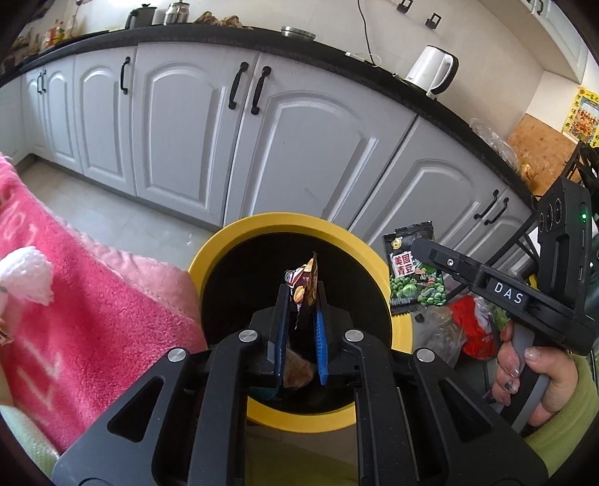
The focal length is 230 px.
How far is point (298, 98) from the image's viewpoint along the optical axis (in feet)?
1.526

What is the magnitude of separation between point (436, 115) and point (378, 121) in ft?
0.479

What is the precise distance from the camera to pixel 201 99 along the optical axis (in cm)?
48.3

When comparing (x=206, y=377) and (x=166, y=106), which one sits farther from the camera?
(x=166, y=106)

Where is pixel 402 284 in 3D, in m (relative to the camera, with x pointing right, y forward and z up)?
(0.089, 0.182, -0.040)

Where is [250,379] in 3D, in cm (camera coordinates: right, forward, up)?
(-1.6, 6.4, -4.7)

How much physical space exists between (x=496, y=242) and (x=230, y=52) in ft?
3.436

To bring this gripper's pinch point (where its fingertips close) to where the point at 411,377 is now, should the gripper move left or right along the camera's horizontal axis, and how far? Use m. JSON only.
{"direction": "right", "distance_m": 0.037}

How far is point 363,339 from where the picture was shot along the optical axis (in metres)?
0.074

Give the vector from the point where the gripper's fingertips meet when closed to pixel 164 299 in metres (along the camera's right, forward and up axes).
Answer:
(-0.099, 0.015, -0.011)

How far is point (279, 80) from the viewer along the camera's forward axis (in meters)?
0.437

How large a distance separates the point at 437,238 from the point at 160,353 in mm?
798

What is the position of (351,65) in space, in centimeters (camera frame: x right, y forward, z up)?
(11.0, 37.6, 36.1)

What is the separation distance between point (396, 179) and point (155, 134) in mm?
727

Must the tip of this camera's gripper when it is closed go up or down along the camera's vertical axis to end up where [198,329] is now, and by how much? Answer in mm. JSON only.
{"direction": "down", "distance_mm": 32}

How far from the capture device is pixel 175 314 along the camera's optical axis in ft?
0.461

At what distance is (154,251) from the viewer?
29.58 inches

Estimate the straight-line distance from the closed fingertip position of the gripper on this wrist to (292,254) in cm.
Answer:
21.5

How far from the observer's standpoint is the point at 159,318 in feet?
0.427

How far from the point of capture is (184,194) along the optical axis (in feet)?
2.359

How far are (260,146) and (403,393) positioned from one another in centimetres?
60.1

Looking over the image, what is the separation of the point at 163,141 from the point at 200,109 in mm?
181

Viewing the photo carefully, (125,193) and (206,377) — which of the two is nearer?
(206,377)

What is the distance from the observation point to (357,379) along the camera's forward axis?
6.3 cm

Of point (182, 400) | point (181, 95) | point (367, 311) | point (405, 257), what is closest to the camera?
point (182, 400)

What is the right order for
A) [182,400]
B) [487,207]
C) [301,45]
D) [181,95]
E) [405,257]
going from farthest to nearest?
[487,207], [181,95], [301,45], [405,257], [182,400]

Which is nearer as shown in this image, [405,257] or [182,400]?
[182,400]
